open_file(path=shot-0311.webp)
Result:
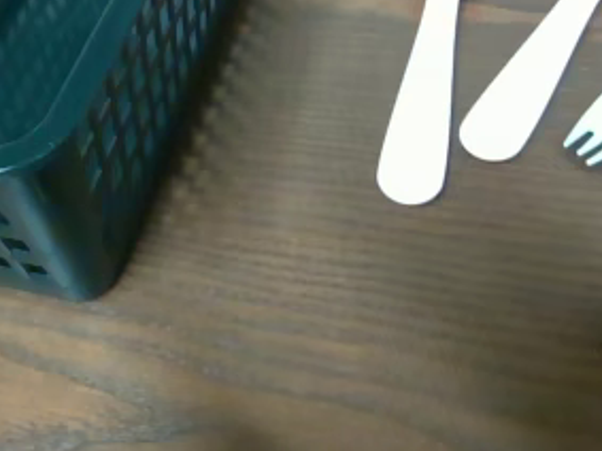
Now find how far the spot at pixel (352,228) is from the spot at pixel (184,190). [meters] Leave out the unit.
0.060

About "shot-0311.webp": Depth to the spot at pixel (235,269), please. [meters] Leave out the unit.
0.224

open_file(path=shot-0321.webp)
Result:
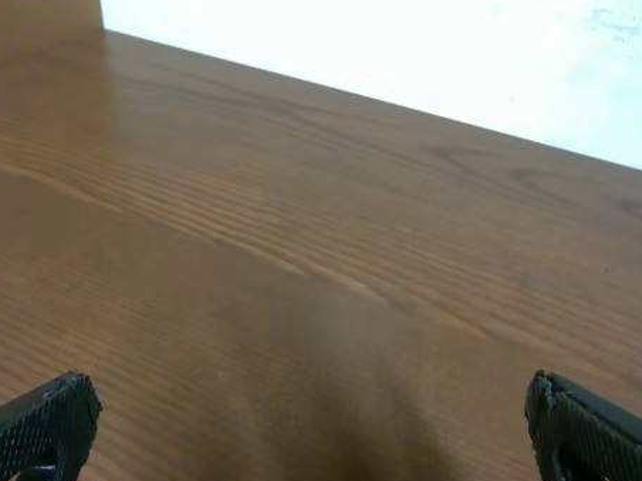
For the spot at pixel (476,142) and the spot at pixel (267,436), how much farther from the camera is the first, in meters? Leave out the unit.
0.303

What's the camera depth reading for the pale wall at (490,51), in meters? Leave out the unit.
0.529

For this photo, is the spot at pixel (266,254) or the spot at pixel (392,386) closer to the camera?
spot at pixel (392,386)

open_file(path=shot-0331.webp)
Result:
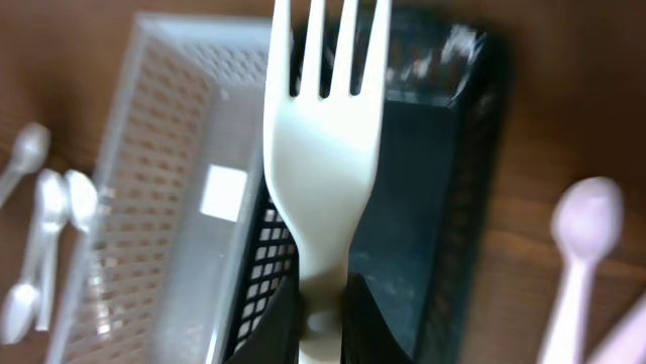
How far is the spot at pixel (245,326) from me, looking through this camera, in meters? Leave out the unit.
0.208

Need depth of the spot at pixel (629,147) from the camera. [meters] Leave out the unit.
0.218

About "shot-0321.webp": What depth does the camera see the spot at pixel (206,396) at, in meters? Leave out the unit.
0.257

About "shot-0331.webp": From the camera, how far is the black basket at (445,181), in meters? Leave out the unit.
0.243

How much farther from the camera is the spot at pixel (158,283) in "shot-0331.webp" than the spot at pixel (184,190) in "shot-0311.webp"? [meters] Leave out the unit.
0.055

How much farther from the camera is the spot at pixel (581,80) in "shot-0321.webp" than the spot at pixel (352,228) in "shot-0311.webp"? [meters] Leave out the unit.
0.286

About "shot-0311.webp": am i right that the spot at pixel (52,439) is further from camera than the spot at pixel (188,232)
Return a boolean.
False

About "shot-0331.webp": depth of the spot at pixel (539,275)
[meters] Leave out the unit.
0.224

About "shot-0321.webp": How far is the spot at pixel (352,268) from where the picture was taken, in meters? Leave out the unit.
0.354

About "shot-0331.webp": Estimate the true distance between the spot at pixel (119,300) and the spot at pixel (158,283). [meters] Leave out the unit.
0.038

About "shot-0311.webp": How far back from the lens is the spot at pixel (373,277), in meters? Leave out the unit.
0.222

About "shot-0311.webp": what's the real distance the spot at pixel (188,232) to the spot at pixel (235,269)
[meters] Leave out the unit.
0.022

